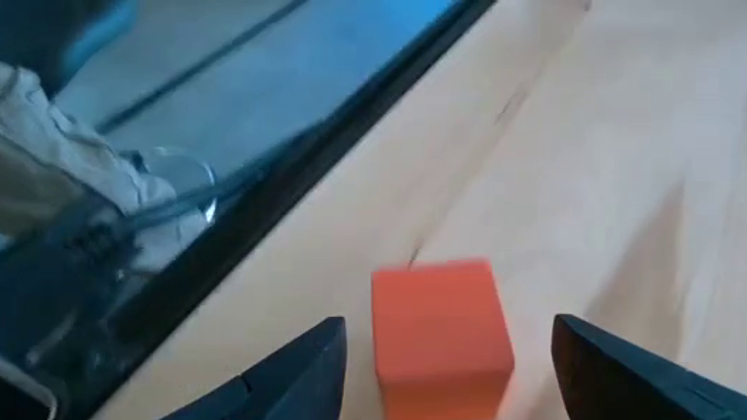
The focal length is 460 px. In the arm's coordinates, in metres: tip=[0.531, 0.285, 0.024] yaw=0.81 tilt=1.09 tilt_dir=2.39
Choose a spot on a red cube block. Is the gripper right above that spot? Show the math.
Red cube block: at (437, 340)
Where the gripper would land: (453, 333)
Gap right in the picture: about -0.004 m
Gap up in the picture: about -0.007 m
Picture right, in the arm's axes = (cos(yaw), sin(yaw)) = (cos(0.81), sin(0.81)) = (0.689, 0.724)
Picture up, in the arm's axes = (-sin(yaw), cos(yaw)) = (-0.724, 0.689)
Move = gap right * picture right + gap up * picture up = -0.004 * (0.689, 0.724) + (-0.007) * (-0.724, 0.689) = (0.002, -0.008) m
Goal = tip + move = (0.531, 0.285) + (0.002, -0.008) = (0.533, 0.277) m
Distance to move = sqrt(0.002^2 + (-0.008)^2) = 0.008 m
Lined up (within 0.02 m)? 0.008 < 0.02, so yes
